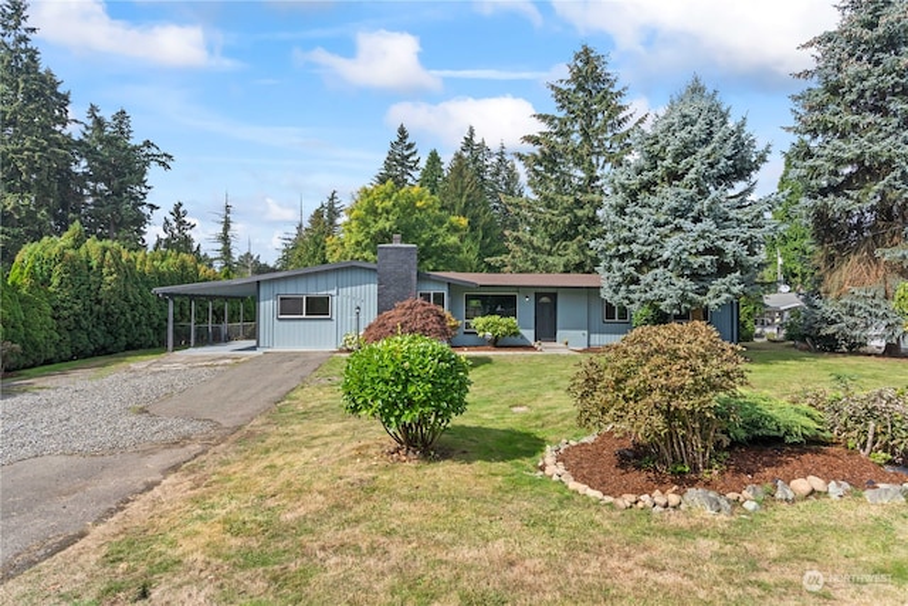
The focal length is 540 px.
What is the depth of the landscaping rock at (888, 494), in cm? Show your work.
Opposite edges: (863, 494), (907, 494)
Actual size ≈ 36.9 cm
Size in the image = 907 - 863 = 44 px
Depth = focal length · actual size / size in the image = 540 · 36.9 / 44 = 452.9 cm
